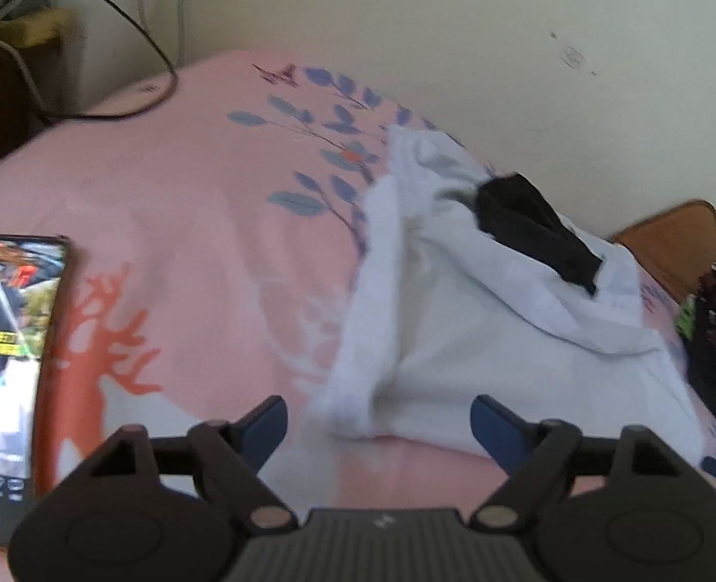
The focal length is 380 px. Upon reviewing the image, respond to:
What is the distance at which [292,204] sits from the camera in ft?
0.865

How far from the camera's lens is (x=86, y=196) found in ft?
0.627

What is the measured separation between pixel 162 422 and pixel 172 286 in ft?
0.240

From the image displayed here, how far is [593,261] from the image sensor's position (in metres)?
0.364

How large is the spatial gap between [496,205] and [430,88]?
0.239 meters

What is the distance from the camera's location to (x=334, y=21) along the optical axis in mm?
412

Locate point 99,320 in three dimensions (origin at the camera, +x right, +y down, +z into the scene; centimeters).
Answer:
(-12.5, 1.3, 15.2)

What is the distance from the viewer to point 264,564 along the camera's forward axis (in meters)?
0.044

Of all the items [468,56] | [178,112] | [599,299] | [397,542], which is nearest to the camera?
[397,542]

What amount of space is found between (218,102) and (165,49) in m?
0.263

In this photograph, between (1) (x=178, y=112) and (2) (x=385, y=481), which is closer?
(2) (x=385, y=481)

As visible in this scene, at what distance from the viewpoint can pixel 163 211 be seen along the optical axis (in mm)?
211

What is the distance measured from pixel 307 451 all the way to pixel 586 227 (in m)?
0.573

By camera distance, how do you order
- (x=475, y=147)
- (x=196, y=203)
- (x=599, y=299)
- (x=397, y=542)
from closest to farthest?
(x=397, y=542) < (x=196, y=203) < (x=599, y=299) < (x=475, y=147)

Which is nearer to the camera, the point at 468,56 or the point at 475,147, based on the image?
the point at 468,56

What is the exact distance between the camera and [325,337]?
0.203m

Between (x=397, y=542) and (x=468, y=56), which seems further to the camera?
(x=468, y=56)

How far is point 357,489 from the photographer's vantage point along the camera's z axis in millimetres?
157

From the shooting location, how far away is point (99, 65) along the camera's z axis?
35.9cm

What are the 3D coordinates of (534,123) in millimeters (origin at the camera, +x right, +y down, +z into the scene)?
(240, -236, 453)

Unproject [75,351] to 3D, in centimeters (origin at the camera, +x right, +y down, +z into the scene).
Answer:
(-13.0, 2.6, 13.8)

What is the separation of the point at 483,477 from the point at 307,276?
6.07 inches

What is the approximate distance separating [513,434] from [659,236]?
2.017 feet
